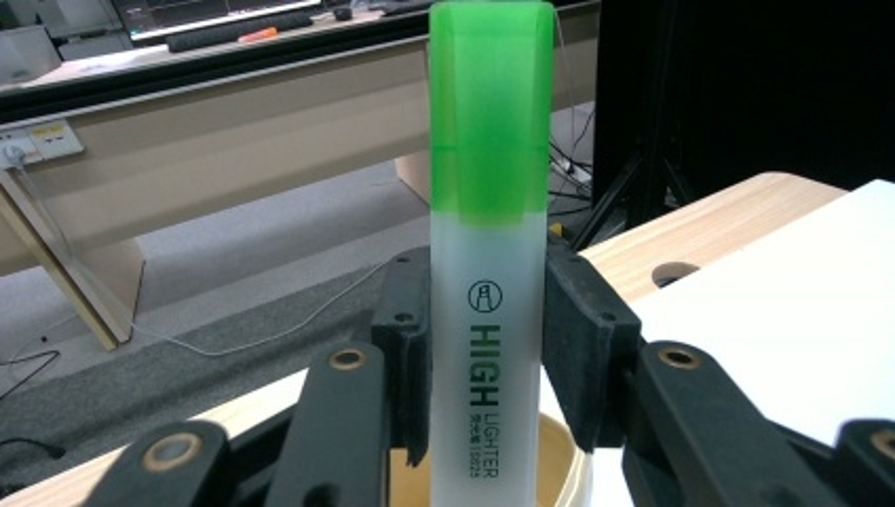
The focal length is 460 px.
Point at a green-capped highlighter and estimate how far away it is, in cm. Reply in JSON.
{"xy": [492, 36], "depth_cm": 7.7}
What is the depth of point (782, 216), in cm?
46.8
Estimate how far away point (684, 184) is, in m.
1.334
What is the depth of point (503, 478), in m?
0.094
